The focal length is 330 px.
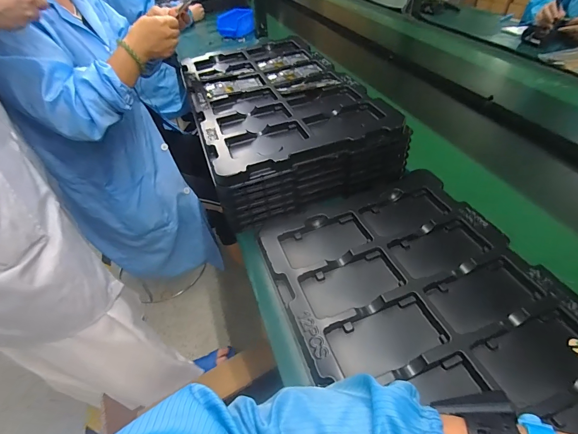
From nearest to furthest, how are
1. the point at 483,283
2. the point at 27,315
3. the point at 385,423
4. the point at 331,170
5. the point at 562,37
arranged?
the point at 385,423 → the point at 483,283 → the point at 331,170 → the point at 27,315 → the point at 562,37

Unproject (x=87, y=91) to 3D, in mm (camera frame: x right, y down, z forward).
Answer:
(-409, -256, 662)

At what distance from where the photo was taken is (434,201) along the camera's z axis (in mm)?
539

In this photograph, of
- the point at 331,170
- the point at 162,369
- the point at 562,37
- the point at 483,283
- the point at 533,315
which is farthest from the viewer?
the point at 562,37

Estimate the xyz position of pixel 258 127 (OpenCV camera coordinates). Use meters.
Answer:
(-0.056, -0.167, 0.606)

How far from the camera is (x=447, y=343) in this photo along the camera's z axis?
376mm

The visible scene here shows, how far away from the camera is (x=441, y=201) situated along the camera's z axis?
530 millimetres

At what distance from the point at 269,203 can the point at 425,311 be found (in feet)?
0.93

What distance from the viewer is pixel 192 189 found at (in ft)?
3.17

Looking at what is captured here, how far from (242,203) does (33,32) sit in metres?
0.55

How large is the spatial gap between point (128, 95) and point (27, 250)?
1.223 ft

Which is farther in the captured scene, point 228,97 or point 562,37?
point 562,37

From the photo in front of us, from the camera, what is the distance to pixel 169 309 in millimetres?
1222

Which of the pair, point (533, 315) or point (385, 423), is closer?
point (385, 423)

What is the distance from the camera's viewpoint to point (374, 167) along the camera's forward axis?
0.57m

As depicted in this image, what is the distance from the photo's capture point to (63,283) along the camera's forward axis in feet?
2.12

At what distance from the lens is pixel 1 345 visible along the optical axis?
580 mm

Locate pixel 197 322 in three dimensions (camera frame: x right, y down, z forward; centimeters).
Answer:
(-33.7, 38.8, 119.5)

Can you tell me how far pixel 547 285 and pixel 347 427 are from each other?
32.6cm

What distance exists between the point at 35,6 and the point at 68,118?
22.7 cm

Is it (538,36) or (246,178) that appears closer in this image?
(246,178)

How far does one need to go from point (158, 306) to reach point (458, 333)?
1102 mm

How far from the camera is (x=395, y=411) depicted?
0.25m
